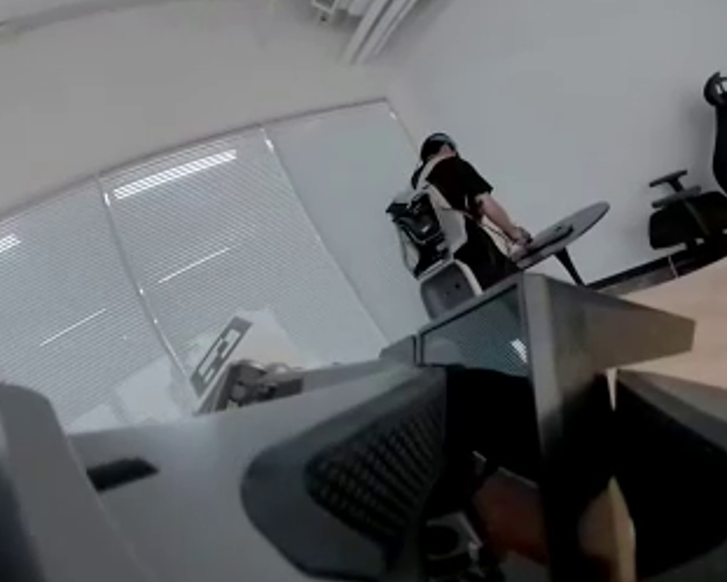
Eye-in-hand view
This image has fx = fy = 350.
Taking depth into account, the spot at pixel <527, 202> and the spot at pixel <531, 216> are 12 cm apart.
The photo places the spot at pixel <622, 111> at a depth of 154 cm.
The depth at the spot at pixel <527, 202> is 244 cm.
The spot at pixel <342, 5> and the spot at pixel <517, 155> sit about 178 cm from each other.
When the spot at pixel <653, 59> and the spot at pixel <531, 216> are compared by distance to the camera, the closer is the spot at pixel <653, 59>.
Judging by eye, the spot at pixel <342, 5> is 223 cm from the camera.
The distance from the camera to the spot at pixel <517, 155> is 231 cm.
